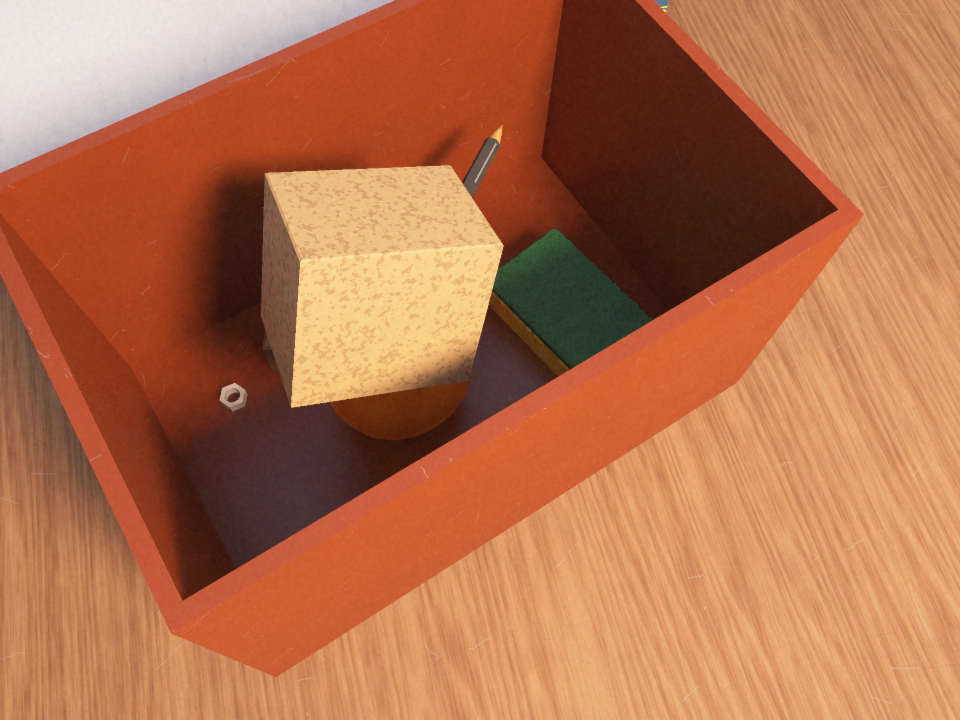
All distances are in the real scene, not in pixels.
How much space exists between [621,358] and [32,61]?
0.486 metres

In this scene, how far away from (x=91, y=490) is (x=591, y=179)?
13.18 inches

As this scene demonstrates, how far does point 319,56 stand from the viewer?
1.236ft

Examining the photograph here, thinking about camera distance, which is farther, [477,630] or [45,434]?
[45,434]

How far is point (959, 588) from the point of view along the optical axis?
448 millimetres

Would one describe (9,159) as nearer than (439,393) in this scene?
No

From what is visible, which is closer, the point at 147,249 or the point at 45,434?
the point at 147,249

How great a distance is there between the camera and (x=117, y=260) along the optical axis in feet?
1.340

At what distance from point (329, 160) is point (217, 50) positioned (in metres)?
0.209

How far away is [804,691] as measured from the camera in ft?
1.394

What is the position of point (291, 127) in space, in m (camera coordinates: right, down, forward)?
(-0.089, -0.110, 0.403)

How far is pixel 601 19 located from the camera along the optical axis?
42.0 centimetres

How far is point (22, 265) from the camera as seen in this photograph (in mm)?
329

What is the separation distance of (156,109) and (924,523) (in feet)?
1.437

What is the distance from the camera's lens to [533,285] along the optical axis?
19.11 inches

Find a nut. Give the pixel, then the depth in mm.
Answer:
[229,391], 479 mm

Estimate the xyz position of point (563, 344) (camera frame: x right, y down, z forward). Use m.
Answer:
(0.046, -0.009, 0.470)

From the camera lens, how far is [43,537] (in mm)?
448
